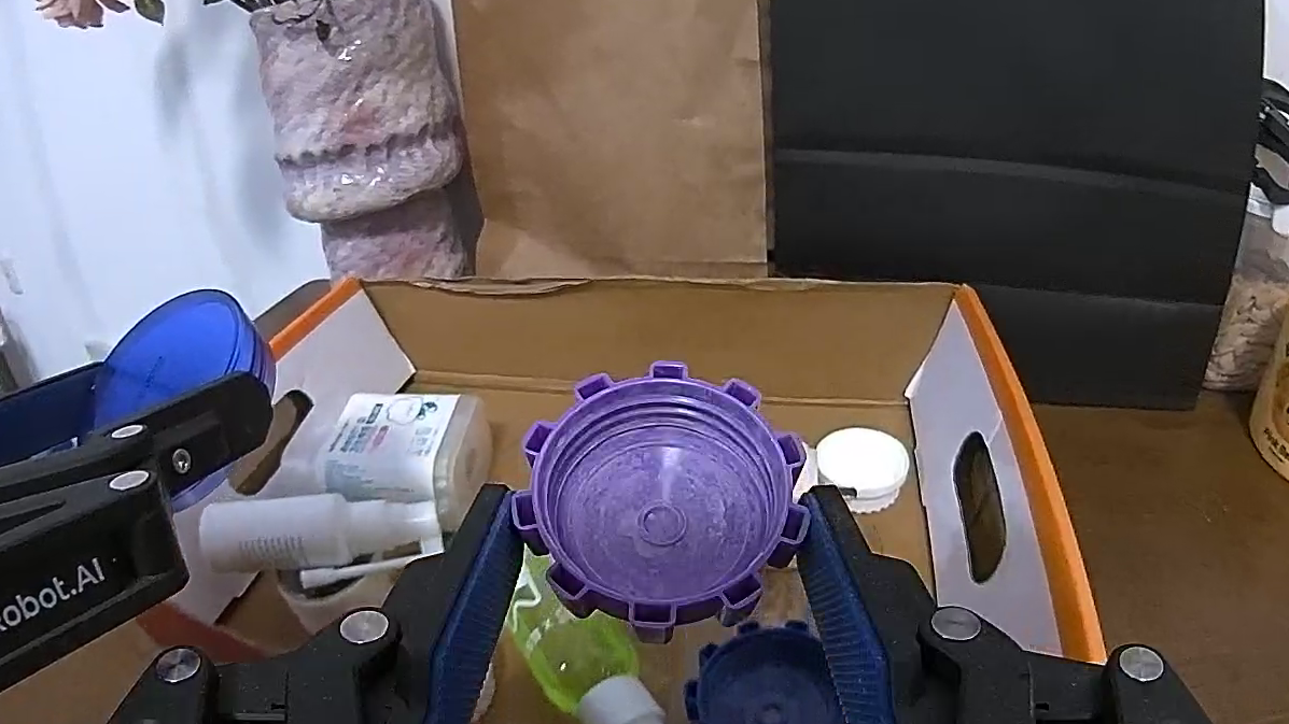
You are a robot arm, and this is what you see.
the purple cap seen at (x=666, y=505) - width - 5.1 centimetres
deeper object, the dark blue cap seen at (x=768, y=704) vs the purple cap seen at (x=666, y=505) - the dark blue cap
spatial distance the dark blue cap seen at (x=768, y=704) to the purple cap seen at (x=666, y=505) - 11.1 centimetres
